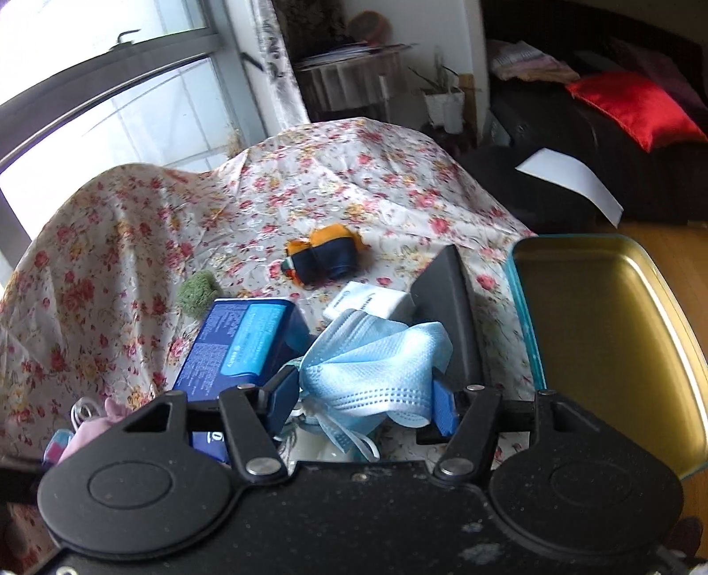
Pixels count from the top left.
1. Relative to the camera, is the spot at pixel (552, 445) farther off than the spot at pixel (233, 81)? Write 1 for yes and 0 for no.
0
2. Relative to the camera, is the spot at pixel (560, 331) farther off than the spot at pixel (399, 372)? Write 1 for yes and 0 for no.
1
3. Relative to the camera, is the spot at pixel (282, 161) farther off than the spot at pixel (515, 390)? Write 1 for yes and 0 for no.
1
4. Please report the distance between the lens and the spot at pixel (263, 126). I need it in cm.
120.0 cm
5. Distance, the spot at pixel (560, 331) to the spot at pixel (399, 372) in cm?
23.2 cm
